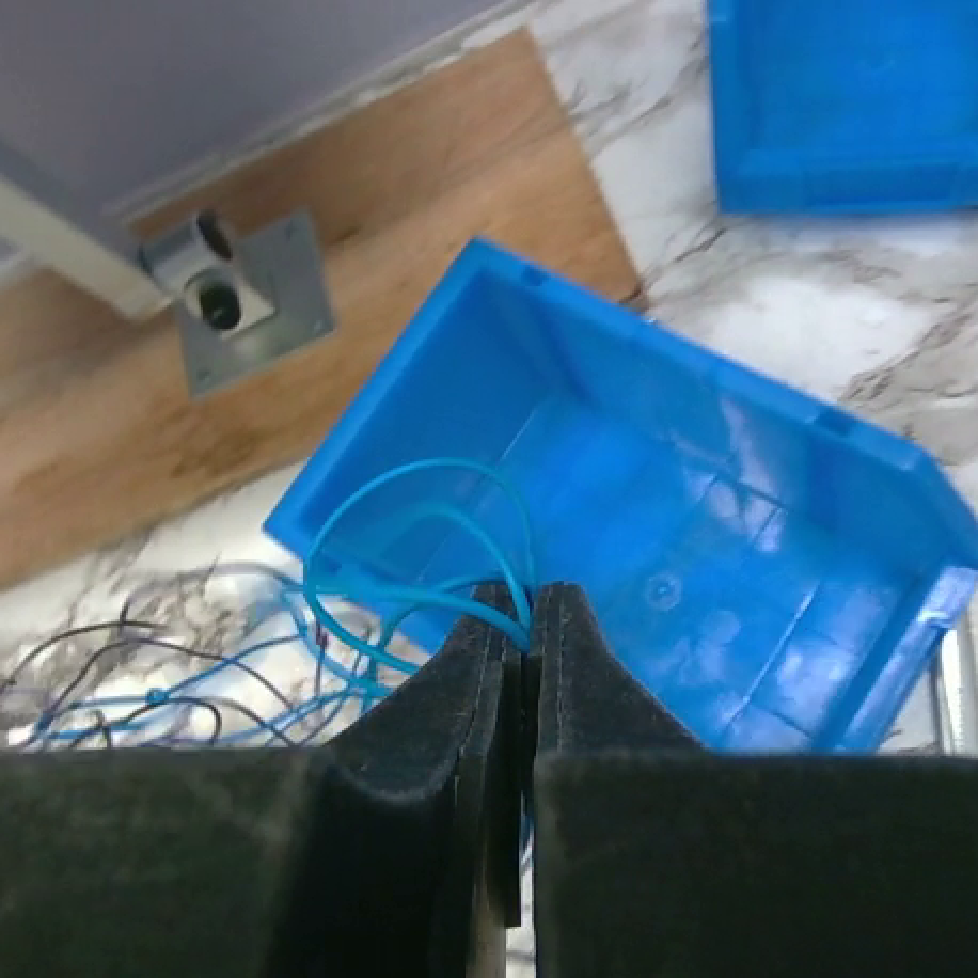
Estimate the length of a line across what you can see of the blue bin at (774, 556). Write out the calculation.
True size: about 24.3 cm
Opposite edges: (367, 386), (932, 654)
Size in pixels = sqrt((932 - 367)^2 + (654 - 386)^2) = 625 px
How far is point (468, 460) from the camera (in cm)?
41.0
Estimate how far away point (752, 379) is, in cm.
30.0
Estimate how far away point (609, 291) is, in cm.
44.6
